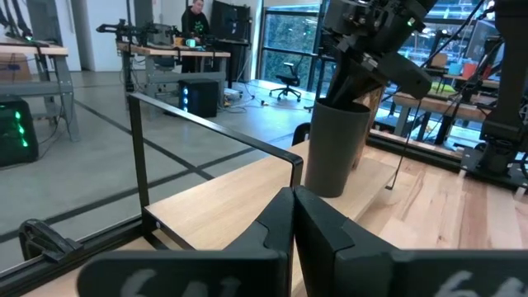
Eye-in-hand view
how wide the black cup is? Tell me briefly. Just about 2.5 inches.
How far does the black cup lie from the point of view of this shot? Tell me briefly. I'd say 13.3 inches.
